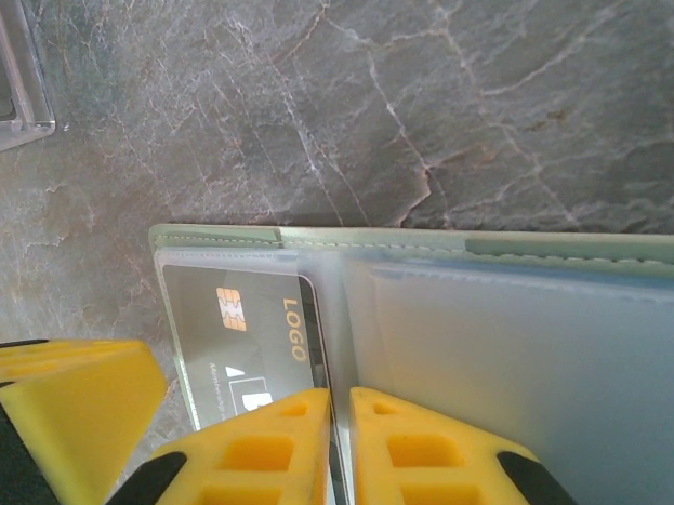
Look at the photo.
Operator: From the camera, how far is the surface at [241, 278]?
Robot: 0.104 metres
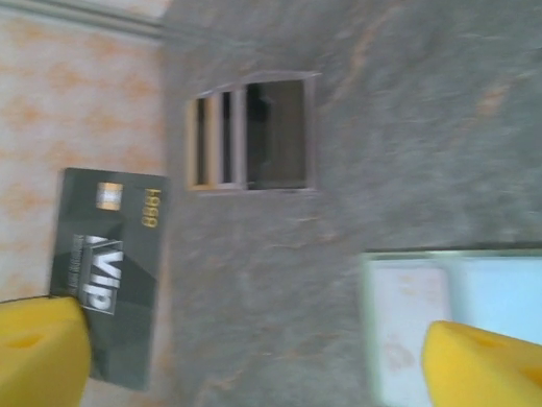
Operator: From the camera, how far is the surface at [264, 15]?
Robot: 0.417 metres
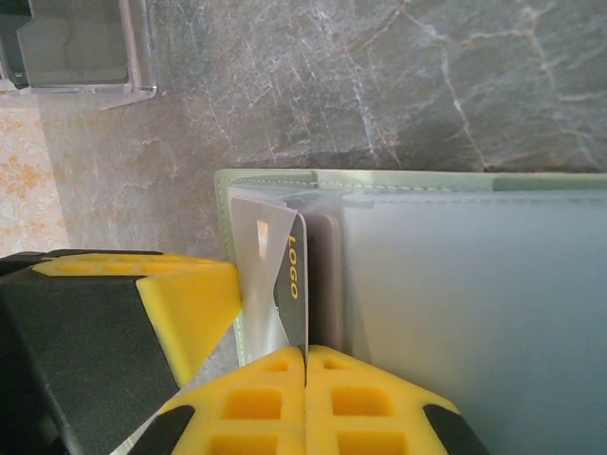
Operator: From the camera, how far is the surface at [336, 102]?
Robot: 0.089 metres
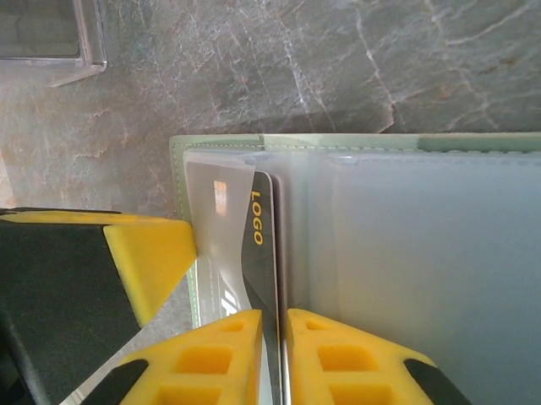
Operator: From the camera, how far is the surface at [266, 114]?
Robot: 0.100 metres
